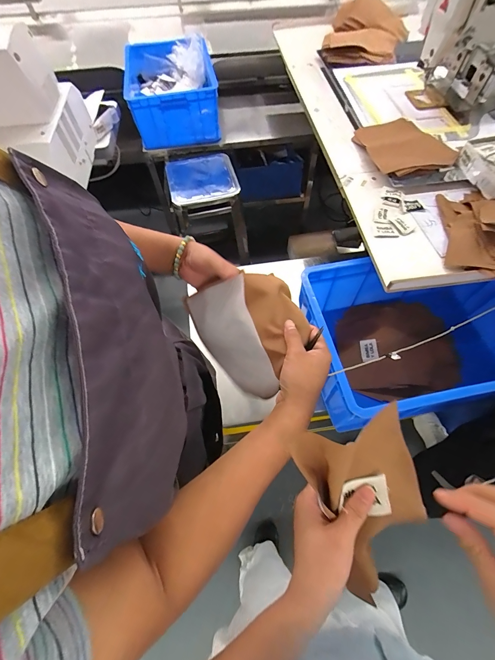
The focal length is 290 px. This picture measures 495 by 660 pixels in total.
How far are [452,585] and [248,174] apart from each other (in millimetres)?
1908

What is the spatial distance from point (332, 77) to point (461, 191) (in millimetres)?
639

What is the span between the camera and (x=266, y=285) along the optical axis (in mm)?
409

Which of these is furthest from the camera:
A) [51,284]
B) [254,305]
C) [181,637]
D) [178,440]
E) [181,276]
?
[181,637]

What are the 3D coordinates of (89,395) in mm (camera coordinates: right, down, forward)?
(-82, 34, 151)

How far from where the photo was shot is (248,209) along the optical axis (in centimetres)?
175.2

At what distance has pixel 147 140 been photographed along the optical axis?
4.070 feet

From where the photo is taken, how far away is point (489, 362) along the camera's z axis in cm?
84.6

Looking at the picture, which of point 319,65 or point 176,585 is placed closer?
point 176,585

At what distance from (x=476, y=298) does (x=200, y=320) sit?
763 millimetres

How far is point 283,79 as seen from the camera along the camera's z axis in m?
1.421

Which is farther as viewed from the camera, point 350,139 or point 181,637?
point 181,637

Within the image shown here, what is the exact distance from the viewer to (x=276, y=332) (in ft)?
1.308

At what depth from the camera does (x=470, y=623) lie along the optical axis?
0.901 metres

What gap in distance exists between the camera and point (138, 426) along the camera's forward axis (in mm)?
187

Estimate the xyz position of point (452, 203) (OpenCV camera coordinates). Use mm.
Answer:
(508, -313, 720)

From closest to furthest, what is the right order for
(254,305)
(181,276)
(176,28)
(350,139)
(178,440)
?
(178,440) → (254,305) → (181,276) → (350,139) → (176,28)

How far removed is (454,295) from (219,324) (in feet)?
2.324

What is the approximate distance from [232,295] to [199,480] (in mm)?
230

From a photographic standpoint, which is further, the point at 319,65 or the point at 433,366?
the point at 319,65

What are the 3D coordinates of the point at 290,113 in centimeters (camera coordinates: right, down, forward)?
(19.5, -97.9, 131.1)

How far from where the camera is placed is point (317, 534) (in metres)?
0.266

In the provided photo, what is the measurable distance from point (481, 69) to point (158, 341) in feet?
4.139
